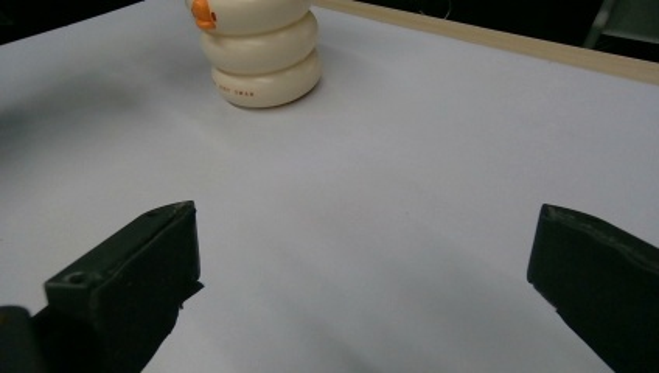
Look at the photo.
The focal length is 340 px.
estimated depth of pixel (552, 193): 21.3 cm
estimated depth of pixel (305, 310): 17.4 cm
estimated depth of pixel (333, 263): 19.1 cm
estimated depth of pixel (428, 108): 28.9 cm
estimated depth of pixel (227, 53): 26.5 cm
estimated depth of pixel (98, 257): 6.2 cm
